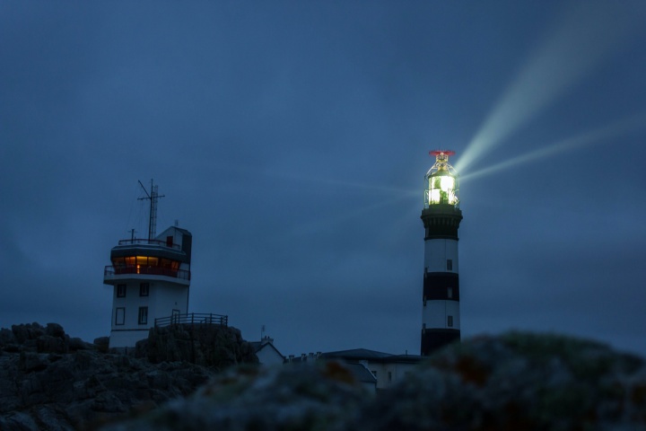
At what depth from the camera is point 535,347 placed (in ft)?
17.3

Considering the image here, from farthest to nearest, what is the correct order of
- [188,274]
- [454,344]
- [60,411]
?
[188,274], [60,411], [454,344]

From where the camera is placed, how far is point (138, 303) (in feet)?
243

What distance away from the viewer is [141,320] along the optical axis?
73625 mm

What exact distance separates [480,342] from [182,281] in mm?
73030

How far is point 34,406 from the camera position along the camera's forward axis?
51.8 m

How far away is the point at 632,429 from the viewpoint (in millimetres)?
4809

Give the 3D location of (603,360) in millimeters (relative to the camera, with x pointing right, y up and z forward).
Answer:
(1947, -1006, 5078)

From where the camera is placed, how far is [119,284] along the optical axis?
75.9 metres

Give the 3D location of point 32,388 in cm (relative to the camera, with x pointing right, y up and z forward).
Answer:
(-2115, -1258, 5328)

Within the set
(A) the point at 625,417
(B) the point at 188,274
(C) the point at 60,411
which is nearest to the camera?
(A) the point at 625,417

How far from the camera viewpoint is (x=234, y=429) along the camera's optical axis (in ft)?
16.4

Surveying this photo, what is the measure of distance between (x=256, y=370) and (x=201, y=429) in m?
0.91

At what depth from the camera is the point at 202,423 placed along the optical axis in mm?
5012

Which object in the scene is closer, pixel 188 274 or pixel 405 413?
pixel 405 413

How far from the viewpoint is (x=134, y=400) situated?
167ft

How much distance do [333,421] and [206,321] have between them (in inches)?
2512

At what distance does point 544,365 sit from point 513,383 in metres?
0.25

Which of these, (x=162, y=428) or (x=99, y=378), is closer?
(x=162, y=428)

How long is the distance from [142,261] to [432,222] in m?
29.7

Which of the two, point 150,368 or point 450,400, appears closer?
point 450,400

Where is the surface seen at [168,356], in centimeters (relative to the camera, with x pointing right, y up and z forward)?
(-1359, -1240, 6419)

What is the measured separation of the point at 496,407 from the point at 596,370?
0.73 meters
